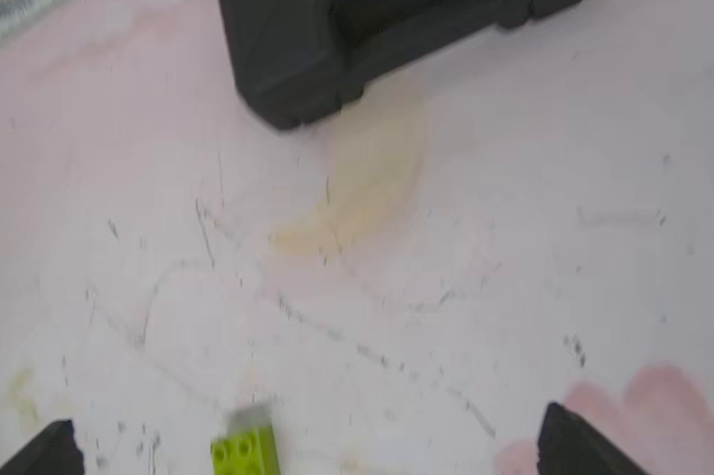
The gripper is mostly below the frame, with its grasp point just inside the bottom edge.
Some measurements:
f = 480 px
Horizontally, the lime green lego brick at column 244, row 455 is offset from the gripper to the left.
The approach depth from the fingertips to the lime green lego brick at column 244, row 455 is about 11.4 cm.
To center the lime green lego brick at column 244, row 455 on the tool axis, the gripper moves 3.6 cm to the left and 16.5 cm down.
